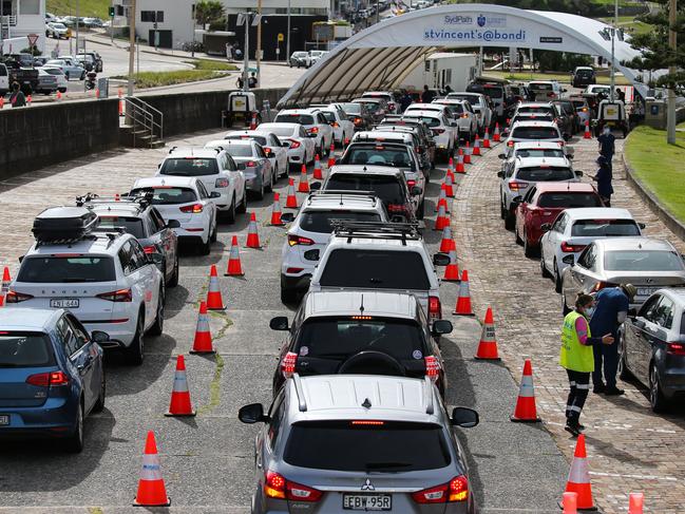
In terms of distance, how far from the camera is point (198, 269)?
2534cm

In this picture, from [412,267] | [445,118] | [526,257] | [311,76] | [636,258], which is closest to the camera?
[412,267]

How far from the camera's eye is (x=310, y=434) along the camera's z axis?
8.88 metres

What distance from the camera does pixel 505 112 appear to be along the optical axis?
6762cm

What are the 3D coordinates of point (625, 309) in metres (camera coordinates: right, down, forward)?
(3.29, 0.61, 16.77)

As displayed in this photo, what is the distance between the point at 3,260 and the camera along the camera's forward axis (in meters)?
25.2

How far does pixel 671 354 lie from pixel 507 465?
2.99 meters

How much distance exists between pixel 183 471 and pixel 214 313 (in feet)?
27.1

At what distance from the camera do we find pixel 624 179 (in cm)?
4269

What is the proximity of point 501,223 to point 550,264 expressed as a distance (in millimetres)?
8456

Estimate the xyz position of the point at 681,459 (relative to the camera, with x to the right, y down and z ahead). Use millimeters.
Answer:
(3293, 1970, 14016)

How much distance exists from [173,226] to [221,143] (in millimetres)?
12110

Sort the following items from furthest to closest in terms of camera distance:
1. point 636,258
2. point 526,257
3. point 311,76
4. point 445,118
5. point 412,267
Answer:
point 311,76 → point 445,118 → point 526,257 → point 636,258 → point 412,267

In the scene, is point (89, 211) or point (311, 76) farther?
point (311, 76)

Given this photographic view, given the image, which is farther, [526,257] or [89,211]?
[526,257]

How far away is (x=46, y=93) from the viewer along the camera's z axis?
233ft

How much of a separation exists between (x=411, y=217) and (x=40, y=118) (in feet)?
57.1

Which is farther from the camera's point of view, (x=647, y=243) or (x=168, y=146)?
(x=168, y=146)

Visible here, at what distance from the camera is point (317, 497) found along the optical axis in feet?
28.3

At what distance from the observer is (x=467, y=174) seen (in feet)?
145

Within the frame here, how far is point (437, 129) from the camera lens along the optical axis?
46031 mm

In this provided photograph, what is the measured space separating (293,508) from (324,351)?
4105 millimetres

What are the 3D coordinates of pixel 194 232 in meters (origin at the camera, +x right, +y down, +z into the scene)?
(-2.68, -0.44, 26.16)
